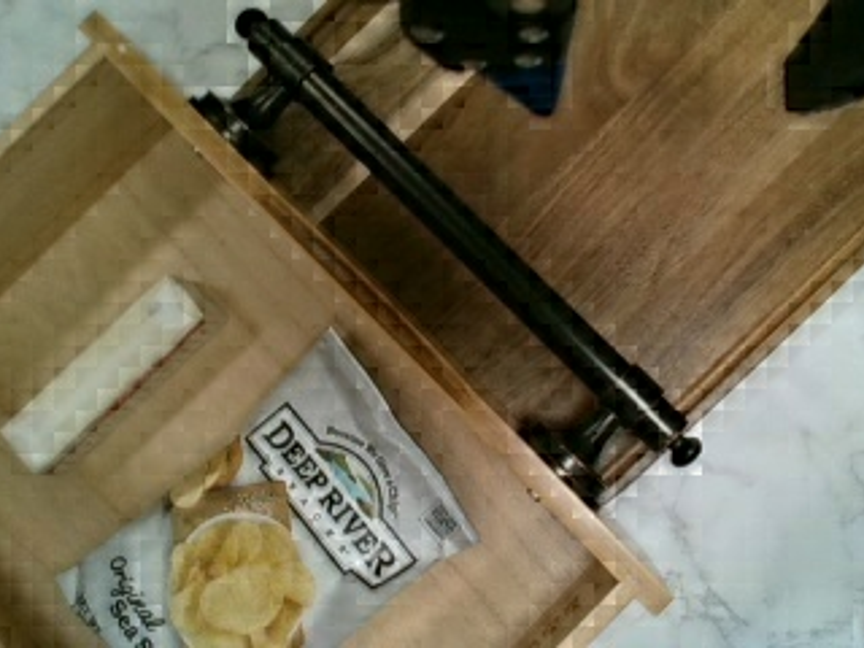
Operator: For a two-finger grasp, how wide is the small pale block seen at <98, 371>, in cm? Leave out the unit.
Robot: 2.9
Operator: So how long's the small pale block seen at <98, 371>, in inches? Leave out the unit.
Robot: 4.5
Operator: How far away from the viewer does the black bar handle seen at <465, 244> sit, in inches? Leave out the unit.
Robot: 15.3
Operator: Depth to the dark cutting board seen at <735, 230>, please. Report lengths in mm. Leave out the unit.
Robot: 451
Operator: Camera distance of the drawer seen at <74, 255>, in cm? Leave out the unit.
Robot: 45.5
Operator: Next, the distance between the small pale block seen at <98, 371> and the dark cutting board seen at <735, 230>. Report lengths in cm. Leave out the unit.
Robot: 33.6
